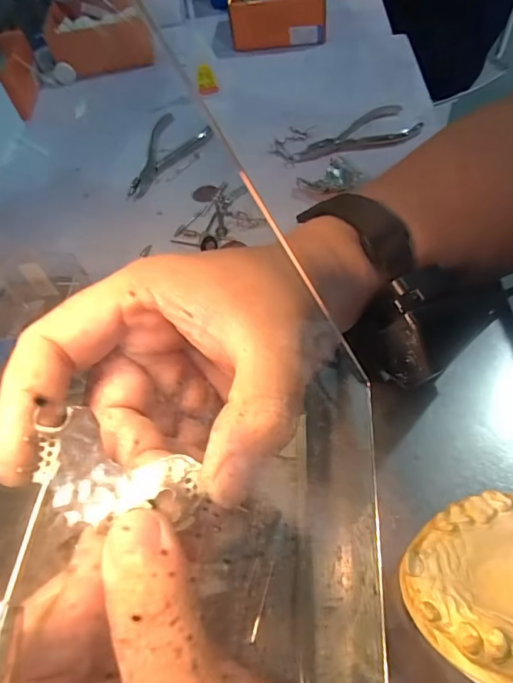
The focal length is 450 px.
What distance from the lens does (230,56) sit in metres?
0.555

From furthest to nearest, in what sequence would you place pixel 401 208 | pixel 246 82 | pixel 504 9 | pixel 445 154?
pixel 504 9 > pixel 246 82 > pixel 445 154 > pixel 401 208

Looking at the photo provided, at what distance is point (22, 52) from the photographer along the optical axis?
21.03 inches

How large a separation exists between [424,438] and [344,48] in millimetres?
515

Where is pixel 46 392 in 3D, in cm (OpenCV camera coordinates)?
(-6.5, 1.6, 14.5)

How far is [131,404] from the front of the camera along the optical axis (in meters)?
0.166

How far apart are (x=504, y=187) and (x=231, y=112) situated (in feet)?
1.004

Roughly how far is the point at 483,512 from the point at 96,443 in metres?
0.162

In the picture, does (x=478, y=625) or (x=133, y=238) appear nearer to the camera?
(x=478, y=625)

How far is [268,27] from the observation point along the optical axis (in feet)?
1.838

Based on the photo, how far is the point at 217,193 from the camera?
389 millimetres

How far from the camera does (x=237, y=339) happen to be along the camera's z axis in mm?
152

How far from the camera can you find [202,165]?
0.419 metres

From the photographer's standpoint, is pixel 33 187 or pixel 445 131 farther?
pixel 33 187

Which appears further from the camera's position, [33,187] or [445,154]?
[33,187]

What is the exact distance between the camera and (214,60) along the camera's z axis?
53.9cm

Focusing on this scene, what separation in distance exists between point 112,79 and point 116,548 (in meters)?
0.576

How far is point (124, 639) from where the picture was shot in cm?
12.1

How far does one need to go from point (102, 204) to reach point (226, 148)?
129mm

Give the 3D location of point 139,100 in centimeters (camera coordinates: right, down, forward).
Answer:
(-13.2, -27.5, 50.7)

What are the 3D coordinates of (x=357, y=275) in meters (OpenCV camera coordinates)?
(0.047, -0.031, 0.206)

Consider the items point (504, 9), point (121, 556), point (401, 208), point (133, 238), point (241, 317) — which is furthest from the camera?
point (504, 9)

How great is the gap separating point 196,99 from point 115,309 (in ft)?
1.413
